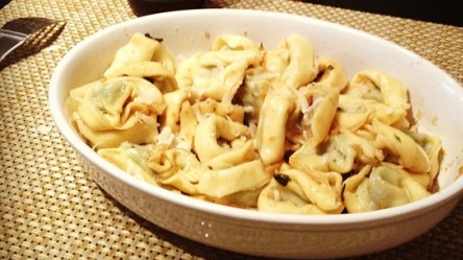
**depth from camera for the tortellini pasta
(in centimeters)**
56.8 cm

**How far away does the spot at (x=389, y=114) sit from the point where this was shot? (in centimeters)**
56.7 cm

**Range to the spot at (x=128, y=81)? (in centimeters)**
57.7 cm

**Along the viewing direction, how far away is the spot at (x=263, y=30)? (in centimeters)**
63.2 cm

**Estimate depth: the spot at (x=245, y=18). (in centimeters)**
63.1 cm

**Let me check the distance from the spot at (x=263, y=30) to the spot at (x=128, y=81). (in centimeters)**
10.2 cm

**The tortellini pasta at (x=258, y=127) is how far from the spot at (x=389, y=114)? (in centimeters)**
7.7 cm

